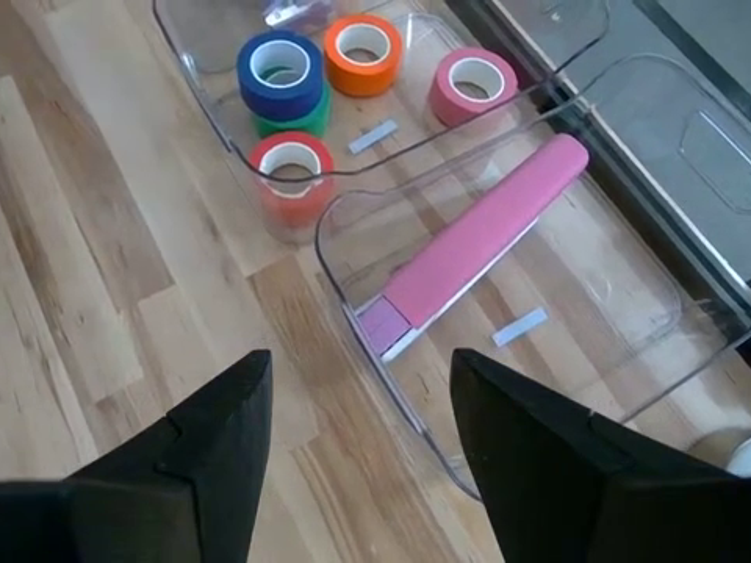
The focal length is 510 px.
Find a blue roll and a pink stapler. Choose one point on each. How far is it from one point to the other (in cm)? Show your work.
Blue roll: at (277, 52), depth ≈ 36.4 cm
Pink stapler: at (441, 272), depth ≈ 29.4 cm
Offset in the image plane ≈ 18.8 cm
Depth offset = 36.4 - 29.4 = 7.0 cm
Straight-line distance = sqrt(offset in the image plane^2 + depth offset^2) = sqrt(18.8^2 + 7.0^2) = 20.1 cm
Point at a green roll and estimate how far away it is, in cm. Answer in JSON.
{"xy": [313, 124], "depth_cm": 38.0}
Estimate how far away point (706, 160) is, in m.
0.309
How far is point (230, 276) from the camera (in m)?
0.358
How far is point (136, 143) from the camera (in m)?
0.393
